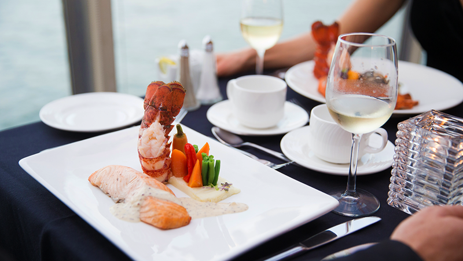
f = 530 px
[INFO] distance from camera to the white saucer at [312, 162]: 72.2 cm.
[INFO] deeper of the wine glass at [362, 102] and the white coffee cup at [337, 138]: The white coffee cup.
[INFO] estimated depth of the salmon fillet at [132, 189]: 61.4 cm.
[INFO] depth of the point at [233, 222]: 58.6 cm.
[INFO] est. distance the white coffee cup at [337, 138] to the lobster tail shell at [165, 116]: 22.8 cm.
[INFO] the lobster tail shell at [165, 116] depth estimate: 66.0 cm.
